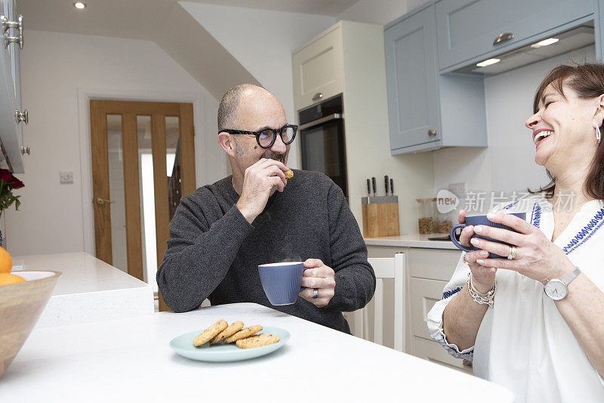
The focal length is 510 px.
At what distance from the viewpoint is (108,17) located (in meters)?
3.84

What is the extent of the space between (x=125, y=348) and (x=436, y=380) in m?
0.47

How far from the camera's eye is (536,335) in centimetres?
98

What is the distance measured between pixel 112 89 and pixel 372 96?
2.26m

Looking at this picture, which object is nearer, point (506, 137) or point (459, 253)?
point (459, 253)

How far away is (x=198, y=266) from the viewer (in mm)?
1127

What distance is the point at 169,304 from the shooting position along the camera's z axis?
116 cm

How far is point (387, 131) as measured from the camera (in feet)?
10.8

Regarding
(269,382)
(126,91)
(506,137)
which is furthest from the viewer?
(126,91)

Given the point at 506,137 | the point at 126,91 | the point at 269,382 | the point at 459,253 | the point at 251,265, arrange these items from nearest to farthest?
the point at 269,382 < the point at 251,265 < the point at 459,253 < the point at 506,137 < the point at 126,91

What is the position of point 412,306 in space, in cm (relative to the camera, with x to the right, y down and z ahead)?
(58, 55, 270)

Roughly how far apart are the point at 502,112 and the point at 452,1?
67cm

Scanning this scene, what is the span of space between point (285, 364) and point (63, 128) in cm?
399

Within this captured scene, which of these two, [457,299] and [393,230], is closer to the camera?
[457,299]

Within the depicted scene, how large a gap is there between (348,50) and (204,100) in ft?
5.99

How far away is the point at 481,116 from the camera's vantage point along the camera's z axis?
9.75 ft

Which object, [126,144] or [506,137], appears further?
[126,144]

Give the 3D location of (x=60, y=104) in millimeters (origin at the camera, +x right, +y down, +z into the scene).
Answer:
(-1930, -771, 4102)

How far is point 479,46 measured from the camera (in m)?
2.53

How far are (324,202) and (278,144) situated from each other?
0.70 ft

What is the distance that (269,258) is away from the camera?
1.38 meters

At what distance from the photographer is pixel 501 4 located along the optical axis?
238cm

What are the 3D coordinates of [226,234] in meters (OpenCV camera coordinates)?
(-0.17, 0.07, 1.13)
